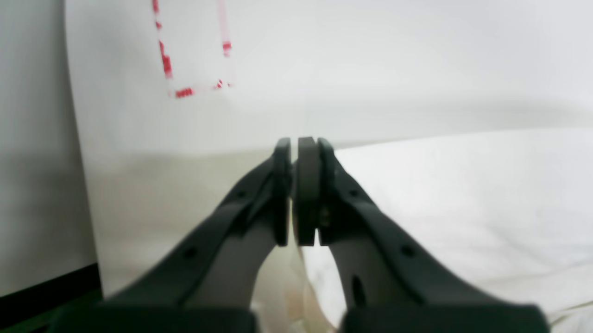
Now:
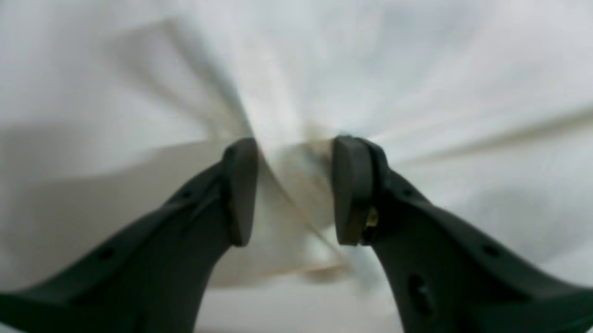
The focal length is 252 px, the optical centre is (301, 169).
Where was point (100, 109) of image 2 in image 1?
hidden
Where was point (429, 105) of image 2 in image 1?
hidden
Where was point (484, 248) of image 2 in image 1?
on the gripper
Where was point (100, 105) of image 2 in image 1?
hidden
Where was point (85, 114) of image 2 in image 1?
hidden
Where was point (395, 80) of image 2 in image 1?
hidden
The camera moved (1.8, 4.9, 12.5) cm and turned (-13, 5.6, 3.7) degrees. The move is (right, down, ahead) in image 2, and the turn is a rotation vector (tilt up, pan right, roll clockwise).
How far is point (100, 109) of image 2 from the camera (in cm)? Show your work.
Same point in image 1: hidden, so can't triangulate
Estimated depth ~ 15.1 cm
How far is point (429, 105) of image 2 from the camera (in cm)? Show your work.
Same point in image 1: hidden, so can't triangulate
Estimated depth ~ 11.9 cm
